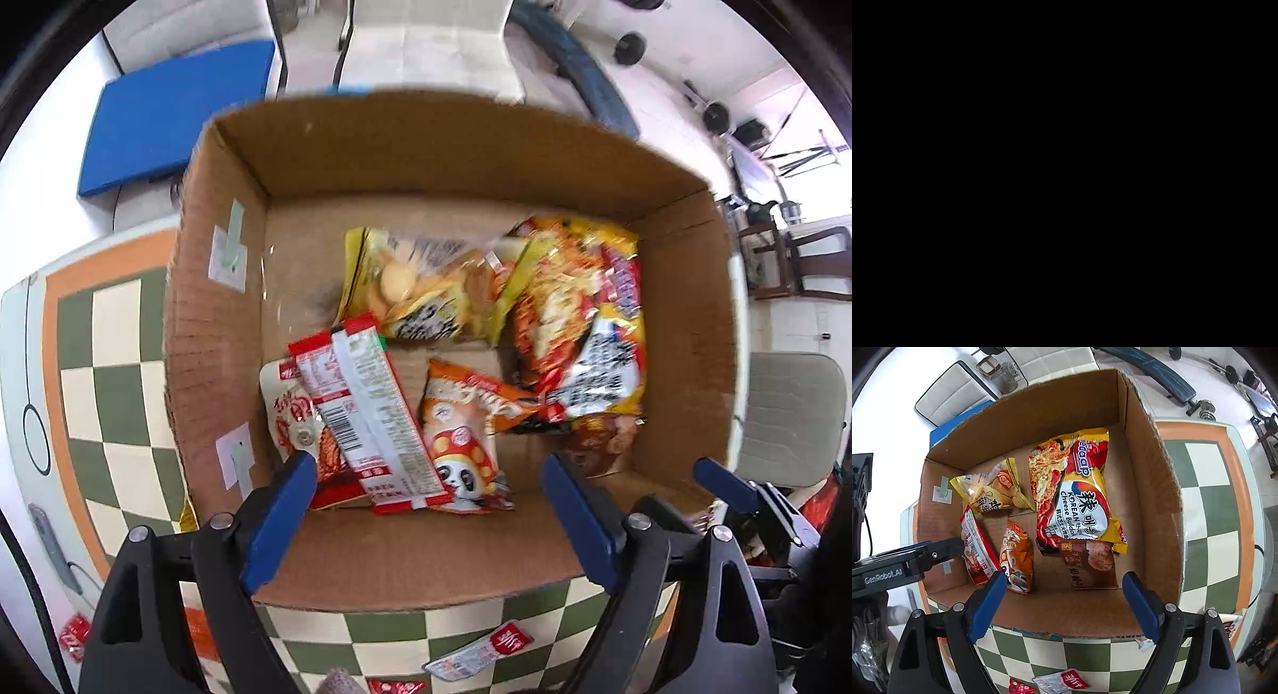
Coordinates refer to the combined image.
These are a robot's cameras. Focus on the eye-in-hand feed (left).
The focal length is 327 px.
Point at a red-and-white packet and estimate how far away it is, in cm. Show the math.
Pixel: (373, 416)
Edges: (334, 437), (407, 406)
Span in pixels = √((407 - 334)² + (437 - 406)²) = 79 px
Physical span ≈ 5.1 cm
Distance = focal length × physical span / span in pixels = 327 × 5.1 / 79 = 21.1 cm
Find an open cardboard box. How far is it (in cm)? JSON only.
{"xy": [213, 330], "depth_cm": 14.4}
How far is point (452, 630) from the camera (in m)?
0.249
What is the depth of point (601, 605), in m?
0.277
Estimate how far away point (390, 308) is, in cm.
18.4
